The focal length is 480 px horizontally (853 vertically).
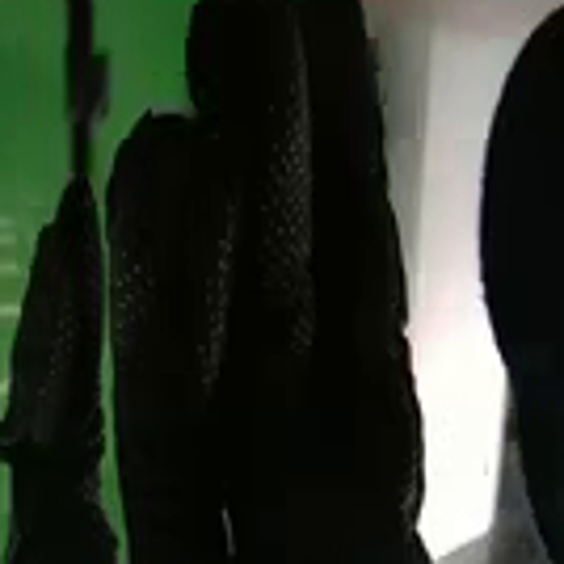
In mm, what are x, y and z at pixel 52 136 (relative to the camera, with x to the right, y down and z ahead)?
(-565, -202, 1123)

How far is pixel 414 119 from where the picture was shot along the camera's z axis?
7.179 feet

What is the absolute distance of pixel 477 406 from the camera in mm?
2558

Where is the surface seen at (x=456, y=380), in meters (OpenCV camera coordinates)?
(0.849, 0.279, 2.448)

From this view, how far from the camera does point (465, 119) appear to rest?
2247 millimetres

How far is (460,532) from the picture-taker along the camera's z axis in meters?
2.645

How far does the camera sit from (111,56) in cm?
118.4

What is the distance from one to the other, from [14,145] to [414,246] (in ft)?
5.576

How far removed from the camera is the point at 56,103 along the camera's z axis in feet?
3.675

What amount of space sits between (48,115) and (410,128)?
5.170ft

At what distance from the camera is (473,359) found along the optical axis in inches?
98.29

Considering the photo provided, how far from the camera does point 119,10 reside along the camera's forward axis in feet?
3.910

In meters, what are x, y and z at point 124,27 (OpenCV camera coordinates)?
(-0.406, -0.367, 1.200)

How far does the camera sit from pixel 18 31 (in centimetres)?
106.4
